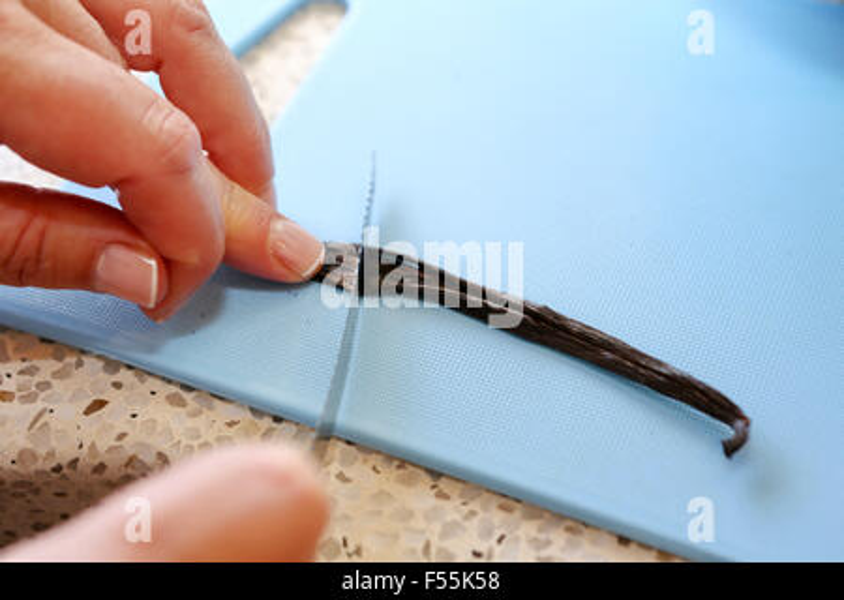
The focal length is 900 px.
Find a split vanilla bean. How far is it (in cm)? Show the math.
Pixel: (526, 327)
Endpoints: (327, 248), (747, 417)
Size in the image = sqrt((747 - 327)**2 + (417 - 248)**2) = 453 px
Physical size ~ 9.5 cm
Distance = focal length * physical size / size in the image = 900 * 9.5 / 453 = 18.9 cm
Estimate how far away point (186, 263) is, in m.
0.174
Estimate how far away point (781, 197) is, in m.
0.214
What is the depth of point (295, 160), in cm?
21.7
